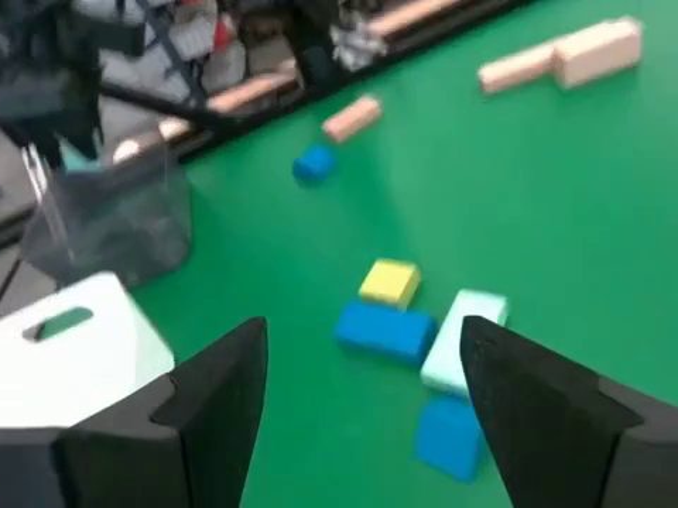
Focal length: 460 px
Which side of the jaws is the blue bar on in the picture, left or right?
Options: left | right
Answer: right
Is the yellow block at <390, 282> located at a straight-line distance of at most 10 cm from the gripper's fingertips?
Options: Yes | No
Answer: No
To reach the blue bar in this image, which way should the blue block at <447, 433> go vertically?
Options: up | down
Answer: up
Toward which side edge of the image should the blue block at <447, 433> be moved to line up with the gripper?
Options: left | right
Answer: left
